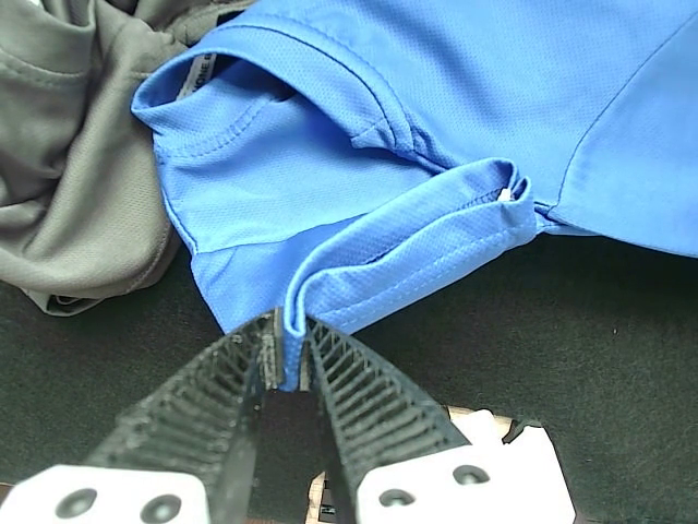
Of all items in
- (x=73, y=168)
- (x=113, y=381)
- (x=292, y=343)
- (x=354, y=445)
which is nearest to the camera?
(x=354, y=445)

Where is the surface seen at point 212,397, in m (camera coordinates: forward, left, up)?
(0.098, 0.024, -0.028)

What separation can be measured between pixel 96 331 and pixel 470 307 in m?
0.217

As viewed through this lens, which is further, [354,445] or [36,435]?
[36,435]

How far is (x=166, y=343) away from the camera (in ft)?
0.938

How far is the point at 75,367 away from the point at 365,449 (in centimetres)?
27.5

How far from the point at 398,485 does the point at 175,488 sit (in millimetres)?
33

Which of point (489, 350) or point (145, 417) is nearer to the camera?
point (145, 417)

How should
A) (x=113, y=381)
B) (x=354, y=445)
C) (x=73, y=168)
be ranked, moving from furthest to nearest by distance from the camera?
(x=113, y=381), (x=73, y=168), (x=354, y=445)

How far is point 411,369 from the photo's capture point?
0.953 ft

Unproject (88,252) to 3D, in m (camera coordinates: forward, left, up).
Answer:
(0.231, 0.115, 0.001)

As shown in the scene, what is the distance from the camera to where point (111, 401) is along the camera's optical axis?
30.7 cm

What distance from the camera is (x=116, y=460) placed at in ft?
0.263

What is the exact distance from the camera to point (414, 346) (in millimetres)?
284

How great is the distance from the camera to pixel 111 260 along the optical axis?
234 millimetres

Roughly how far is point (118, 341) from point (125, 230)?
0.292 feet

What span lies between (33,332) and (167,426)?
265 mm

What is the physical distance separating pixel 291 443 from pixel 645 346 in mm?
204

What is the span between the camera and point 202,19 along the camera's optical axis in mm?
229

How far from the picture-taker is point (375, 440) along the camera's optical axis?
8.8cm

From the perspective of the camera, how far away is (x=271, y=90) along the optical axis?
0.187 m

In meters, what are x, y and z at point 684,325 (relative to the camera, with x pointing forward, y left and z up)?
(0.261, -0.183, -0.037)

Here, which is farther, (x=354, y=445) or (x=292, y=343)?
(x=292, y=343)
